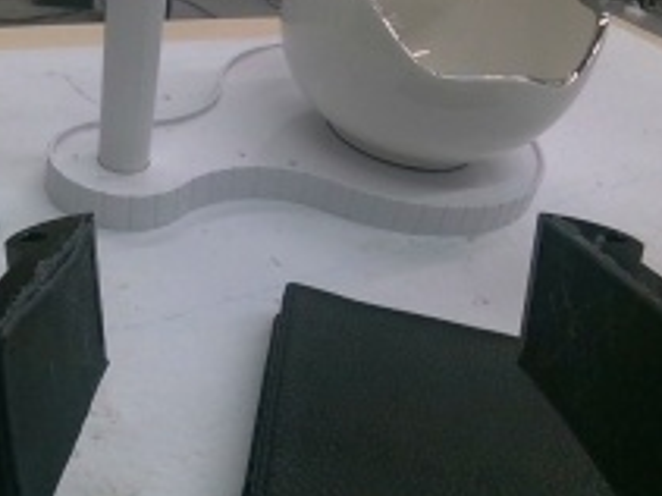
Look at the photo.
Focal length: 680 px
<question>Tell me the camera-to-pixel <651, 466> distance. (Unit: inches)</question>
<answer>Roughly 3.3 in from the viewpoint.</answer>
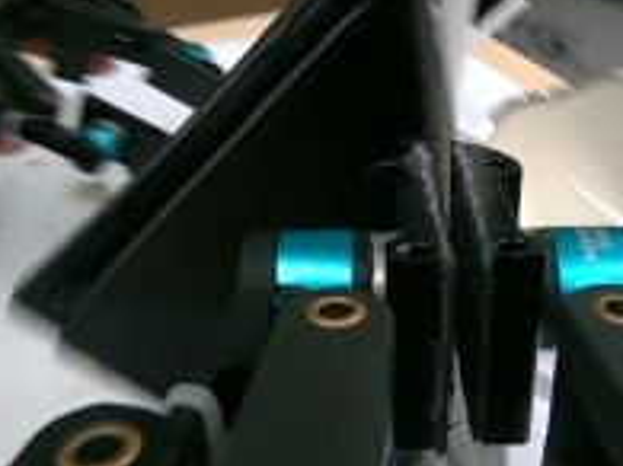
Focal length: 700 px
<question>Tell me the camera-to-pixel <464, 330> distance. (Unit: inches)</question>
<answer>Roughly 3.8 in from the viewpoint.</answer>
